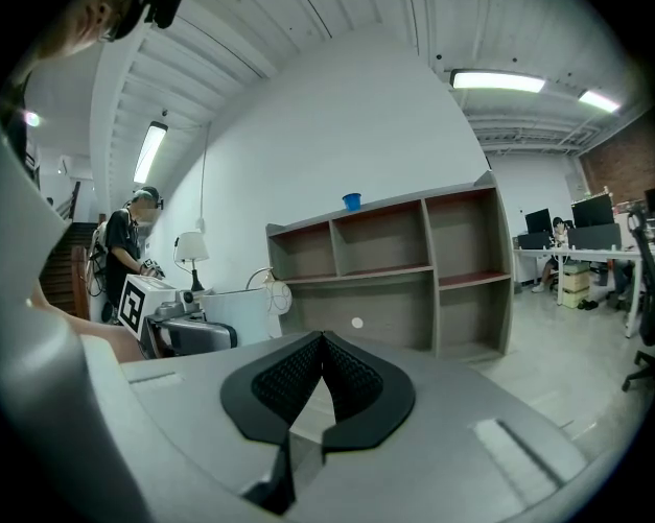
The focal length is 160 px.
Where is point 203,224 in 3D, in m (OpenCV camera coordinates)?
(-1.146, -0.332, 1.210)

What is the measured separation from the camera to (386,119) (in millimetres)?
546

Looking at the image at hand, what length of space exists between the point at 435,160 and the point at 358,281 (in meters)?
0.589

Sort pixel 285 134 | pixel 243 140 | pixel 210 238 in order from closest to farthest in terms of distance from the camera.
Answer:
pixel 285 134, pixel 243 140, pixel 210 238

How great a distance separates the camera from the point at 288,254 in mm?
778

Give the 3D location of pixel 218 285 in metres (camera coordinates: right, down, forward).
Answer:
(-0.888, 0.201, 1.136)

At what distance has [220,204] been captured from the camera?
3.497 ft

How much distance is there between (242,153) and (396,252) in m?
1.222

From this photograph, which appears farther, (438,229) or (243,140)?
(243,140)

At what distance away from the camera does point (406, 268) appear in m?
0.473

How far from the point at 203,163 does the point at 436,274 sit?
209.7cm

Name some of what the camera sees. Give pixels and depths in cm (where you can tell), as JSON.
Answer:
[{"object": "person", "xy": [124, 244]}, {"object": "white-shaded floor lamp", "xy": [191, 247], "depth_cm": 78.6}]

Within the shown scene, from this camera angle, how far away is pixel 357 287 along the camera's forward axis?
651mm

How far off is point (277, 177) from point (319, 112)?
449 millimetres

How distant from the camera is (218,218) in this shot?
1084 millimetres

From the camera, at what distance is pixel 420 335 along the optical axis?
55.5cm

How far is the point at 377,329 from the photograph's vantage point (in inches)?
24.70

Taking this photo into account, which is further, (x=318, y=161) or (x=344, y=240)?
(x=318, y=161)
